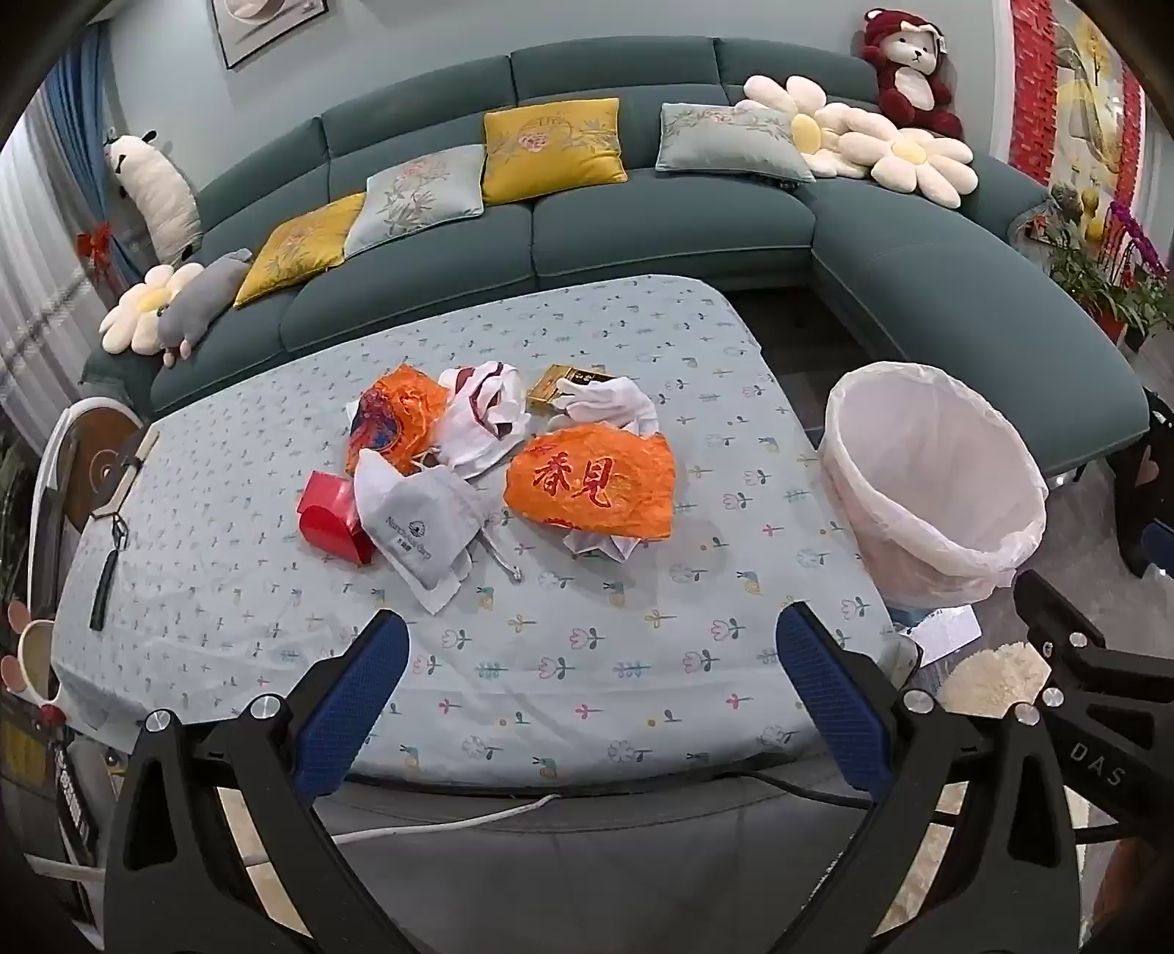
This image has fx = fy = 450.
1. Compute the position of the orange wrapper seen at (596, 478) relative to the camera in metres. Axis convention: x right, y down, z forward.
(0.005, 0.001, 0.309)
